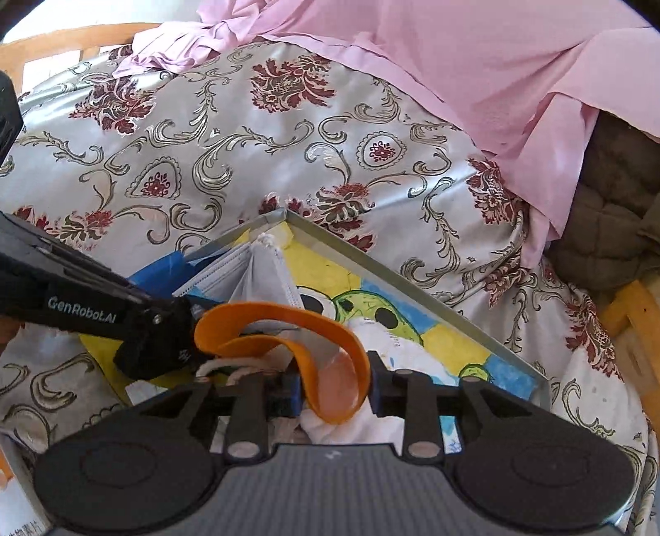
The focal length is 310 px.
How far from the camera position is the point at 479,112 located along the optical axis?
610 mm

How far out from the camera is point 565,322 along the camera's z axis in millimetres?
325

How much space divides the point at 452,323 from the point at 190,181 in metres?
0.330

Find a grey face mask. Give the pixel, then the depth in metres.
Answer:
(264, 280), 0.230 metres

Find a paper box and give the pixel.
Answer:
(15, 496)

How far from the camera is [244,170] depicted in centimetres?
34.1

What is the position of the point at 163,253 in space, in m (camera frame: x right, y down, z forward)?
(-0.158, -0.016, 0.263)

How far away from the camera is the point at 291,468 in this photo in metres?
0.049

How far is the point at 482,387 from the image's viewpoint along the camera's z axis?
0.258ft

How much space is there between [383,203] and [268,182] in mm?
136

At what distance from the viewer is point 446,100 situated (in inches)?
24.71

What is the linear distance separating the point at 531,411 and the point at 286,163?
35.8cm

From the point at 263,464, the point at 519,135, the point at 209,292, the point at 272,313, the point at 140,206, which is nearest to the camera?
the point at 263,464

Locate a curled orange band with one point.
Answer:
[289, 326]

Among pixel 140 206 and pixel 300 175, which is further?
pixel 300 175

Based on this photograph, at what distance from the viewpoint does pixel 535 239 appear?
410 millimetres

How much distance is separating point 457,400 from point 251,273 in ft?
0.620

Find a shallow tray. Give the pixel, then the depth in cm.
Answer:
(394, 282), 31.0 cm

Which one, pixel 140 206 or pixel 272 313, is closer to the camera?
pixel 272 313

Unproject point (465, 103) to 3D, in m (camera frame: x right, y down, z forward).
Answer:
(0.324, -0.405, 0.616)

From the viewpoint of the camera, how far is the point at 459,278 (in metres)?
0.361
